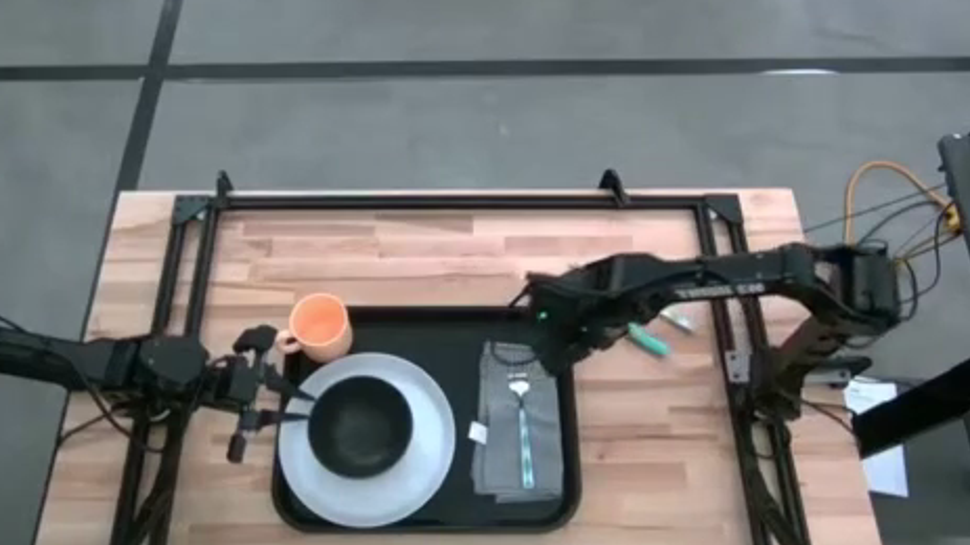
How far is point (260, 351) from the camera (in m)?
0.91
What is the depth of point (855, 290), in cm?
68.2
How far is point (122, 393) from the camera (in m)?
0.84
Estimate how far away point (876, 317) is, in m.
0.67
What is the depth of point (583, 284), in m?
0.84
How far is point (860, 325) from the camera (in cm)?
67.9
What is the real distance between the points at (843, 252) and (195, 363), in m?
0.74
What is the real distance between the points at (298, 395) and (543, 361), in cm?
34.5
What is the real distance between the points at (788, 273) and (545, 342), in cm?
34.6
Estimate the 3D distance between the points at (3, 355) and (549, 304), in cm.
68.1
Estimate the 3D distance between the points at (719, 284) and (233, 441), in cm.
62.3
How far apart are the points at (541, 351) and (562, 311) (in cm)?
11.0
